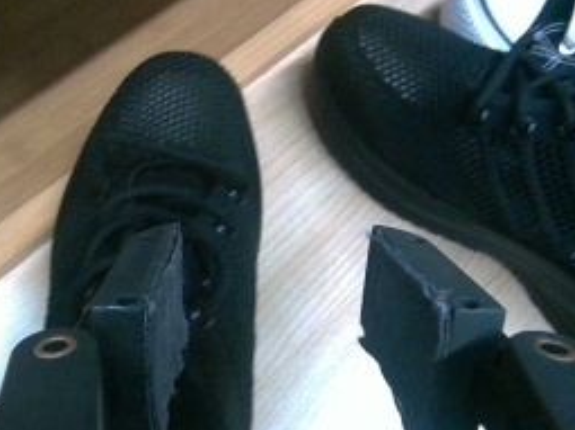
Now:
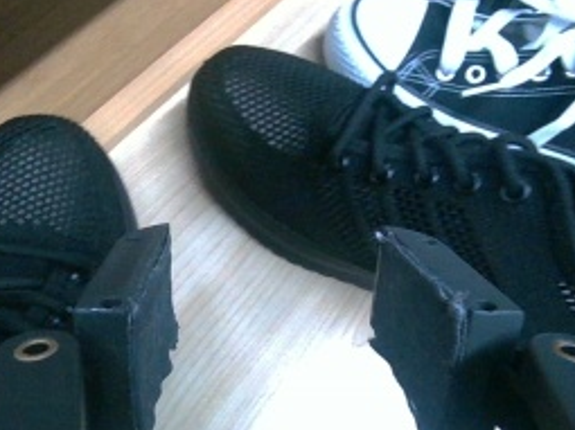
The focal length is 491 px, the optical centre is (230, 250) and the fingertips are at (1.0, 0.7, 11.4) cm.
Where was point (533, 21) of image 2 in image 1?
out of view
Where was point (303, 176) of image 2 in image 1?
[435, 129]
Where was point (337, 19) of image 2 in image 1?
out of view
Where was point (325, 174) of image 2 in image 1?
[460, 127]
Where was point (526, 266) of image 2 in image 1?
out of view
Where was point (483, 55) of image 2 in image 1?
out of view
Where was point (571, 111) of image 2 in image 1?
out of view
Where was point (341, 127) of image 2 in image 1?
[481, 82]
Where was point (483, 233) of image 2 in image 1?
out of view
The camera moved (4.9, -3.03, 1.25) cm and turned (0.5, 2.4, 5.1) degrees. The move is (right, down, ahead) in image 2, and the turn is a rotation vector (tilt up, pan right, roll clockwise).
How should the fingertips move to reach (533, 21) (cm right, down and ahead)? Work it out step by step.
Match in image 1: out of view, so can't triangulate
Estimated depth ≈ 26.6 cm
Right of the camera ≈ 16.6 cm
Down from the camera ≈ -12.6 cm
Offset = (right, down, depth) − fingertips = (16.6, -12.6, 26.6) − (1.0, 0.7, 11.4) = (15.6, -13.3, 15.2) cm
Between the fingers? no
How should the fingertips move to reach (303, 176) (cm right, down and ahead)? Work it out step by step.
Match in image 1: (435, 129)
Lens distortion: small
With the camera's turn undone = (435, 129) rotated by (-0.5, -2.4, -5.1) degrees = (400, 119)
Shift in x = 400 − 303 = 97 px
Pixels from centre = 400 − 230 = 170 px
Depth = (focal length × move right − pixels from centre × move ahead) ÷ shift = (491 × 4.9 − 170 × 1.25) ÷ 97 = (2405.9 − 212.5) ÷ 97 = 2193.4 ÷ 97 = 22.6 cm
Right of the camera = (x − centre x) × depth ÷ focal length = (303 − 230) × 22.6 ÷ 491 = 3.4 cm
Down from the camera = (y − centre y) × depth ÷ focal length = (176 − 250) × 22.6 ÷ 491 = -3.4 cm
Offset = (right, down, depth) − fingertips = (3.4, -3.4, 22.6) − (1.0, 0.7, 11.4) = (2.4, -4.1, 11.2) cm
Between the fingers? no
